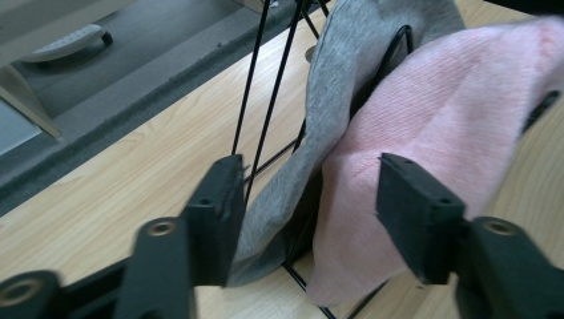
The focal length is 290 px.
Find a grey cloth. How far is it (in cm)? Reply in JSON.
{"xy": [365, 21], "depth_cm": 11.9}
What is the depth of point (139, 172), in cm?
32.2
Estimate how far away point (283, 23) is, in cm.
147.0
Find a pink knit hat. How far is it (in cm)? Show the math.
Location: (440, 116)
Opposite edges: (360, 110), (491, 196)
Apparent size = √((491 − 360)² + (196 − 110)²) = 157 px
Actual size ≈ 6.0 cm
Distance from the camera = focal length × actual size / apparent size = 290 × 6.0 / 157 = 11.1 cm
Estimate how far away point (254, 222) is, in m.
0.149
